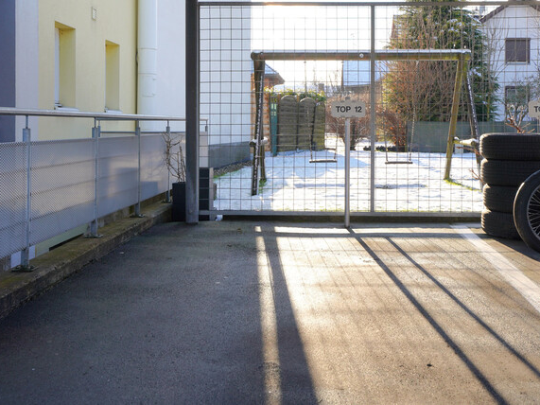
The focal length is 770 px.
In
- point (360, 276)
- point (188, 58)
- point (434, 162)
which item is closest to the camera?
point (360, 276)

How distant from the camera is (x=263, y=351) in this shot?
13.8 feet

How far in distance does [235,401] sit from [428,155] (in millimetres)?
8148

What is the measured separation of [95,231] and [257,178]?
5450mm

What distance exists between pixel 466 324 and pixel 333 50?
7729mm

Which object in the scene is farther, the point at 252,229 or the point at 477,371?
the point at 252,229

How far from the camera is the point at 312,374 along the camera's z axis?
3833mm

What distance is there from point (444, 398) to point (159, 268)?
3598 mm

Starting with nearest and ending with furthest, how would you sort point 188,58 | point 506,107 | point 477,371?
point 477,371, point 188,58, point 506,107

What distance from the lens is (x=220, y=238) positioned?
27.2ft

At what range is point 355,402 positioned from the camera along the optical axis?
11.3 feet

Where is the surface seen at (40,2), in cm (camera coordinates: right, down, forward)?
(-263, -229, 879)

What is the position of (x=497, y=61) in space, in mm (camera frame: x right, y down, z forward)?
(3055, -1882, 10241)

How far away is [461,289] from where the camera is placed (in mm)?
5828

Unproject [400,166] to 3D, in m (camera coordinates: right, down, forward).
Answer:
(2.69, -0.75, 15.76)

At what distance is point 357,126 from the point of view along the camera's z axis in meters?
13.1

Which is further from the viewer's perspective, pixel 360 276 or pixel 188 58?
pixel 188 58

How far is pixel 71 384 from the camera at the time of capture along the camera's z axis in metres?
3.68

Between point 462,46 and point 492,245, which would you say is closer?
point 492,245

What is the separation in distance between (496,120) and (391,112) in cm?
174

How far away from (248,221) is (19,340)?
17.9 feet

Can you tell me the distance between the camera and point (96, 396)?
3512 millimetres

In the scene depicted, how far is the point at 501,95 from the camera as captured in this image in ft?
34.8
